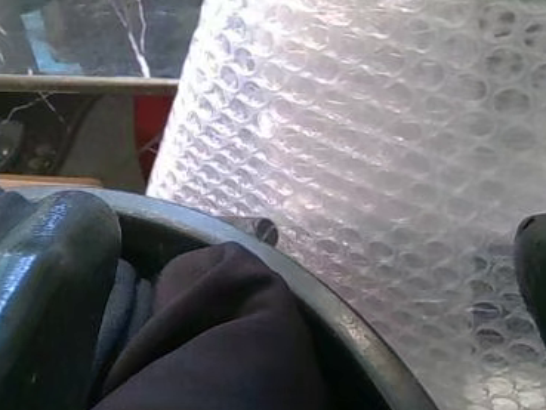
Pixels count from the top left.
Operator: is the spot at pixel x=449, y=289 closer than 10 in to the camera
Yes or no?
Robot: Yes.
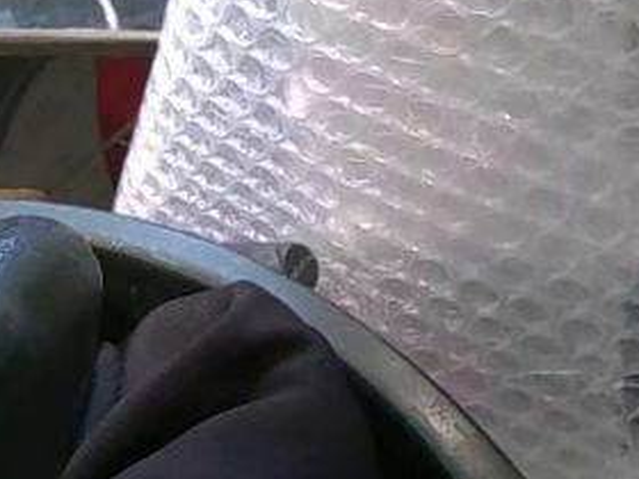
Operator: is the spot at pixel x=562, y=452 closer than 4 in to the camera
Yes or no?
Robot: No.
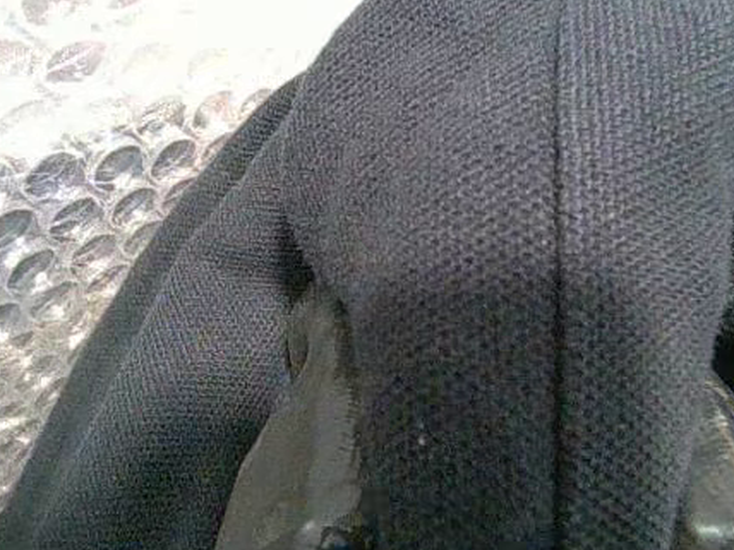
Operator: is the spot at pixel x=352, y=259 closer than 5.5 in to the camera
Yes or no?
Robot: Yes.
